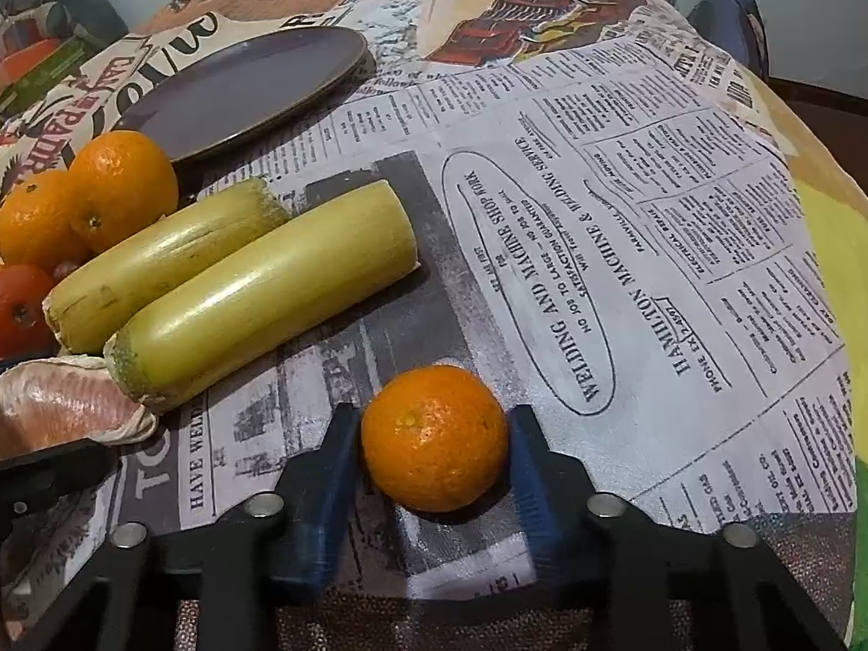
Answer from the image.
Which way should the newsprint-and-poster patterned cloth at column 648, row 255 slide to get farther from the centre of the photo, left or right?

right

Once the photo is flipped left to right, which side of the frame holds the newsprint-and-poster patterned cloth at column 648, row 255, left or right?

left

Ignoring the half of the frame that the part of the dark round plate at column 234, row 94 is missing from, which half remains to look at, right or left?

left

